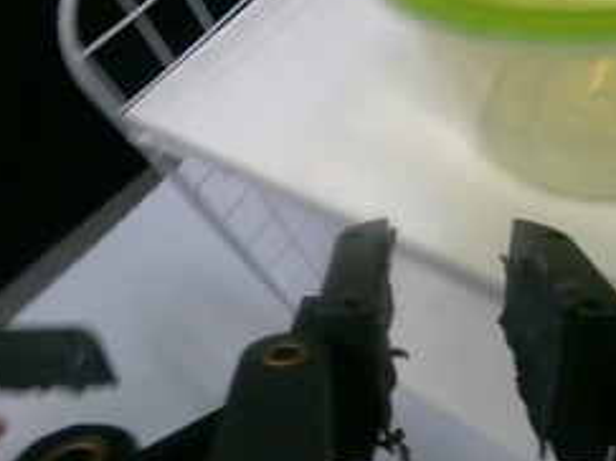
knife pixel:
Knife not found.
pixel of the shelf:
340,102
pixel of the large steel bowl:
No large steel bowl visible.
viewer distance to the point at 302,132:
19.1 cm.
